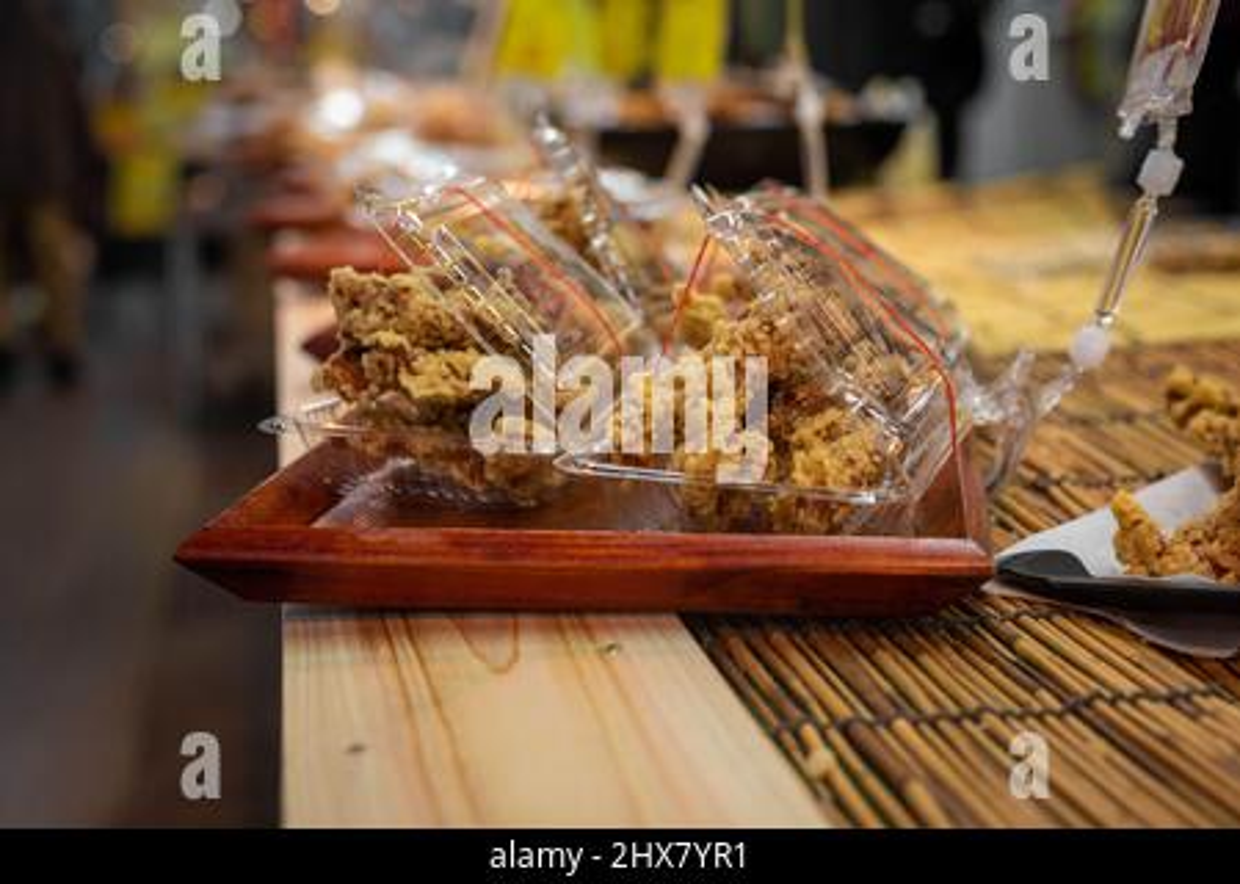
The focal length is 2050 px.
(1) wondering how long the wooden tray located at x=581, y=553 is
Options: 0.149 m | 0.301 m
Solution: 0.301 m
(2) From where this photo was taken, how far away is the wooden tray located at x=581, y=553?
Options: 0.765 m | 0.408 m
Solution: 0.765 m
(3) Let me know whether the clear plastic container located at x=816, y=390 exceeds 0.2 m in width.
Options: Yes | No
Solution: No
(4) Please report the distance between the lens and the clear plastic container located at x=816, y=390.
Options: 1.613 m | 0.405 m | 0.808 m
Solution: 0.808 m
